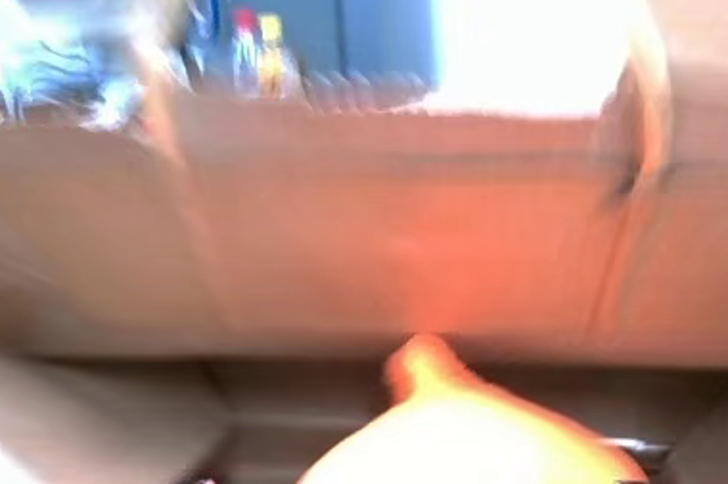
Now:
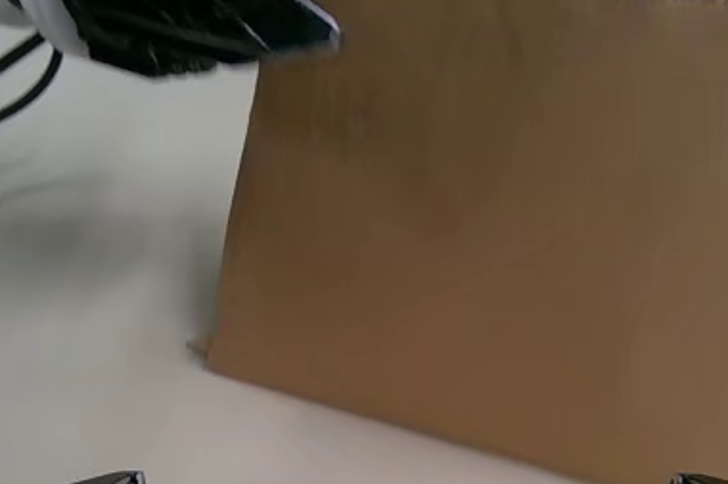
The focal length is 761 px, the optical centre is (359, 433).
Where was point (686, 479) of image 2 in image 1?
on the gripper
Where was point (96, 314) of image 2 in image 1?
out of view
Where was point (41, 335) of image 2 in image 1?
out of view
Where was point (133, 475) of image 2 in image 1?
on the gripper
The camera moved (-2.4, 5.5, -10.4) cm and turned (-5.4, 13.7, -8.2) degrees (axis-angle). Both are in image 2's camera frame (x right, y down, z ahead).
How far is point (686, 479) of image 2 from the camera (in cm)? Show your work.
Same point in image 1: it moves with the camera, so can't triangulate
Estimated depth ≈ 10.0 cm
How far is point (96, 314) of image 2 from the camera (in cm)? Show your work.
Same point in image 1: out of view, so can't triangulate
Estimated depth ≈ 29.6 cm
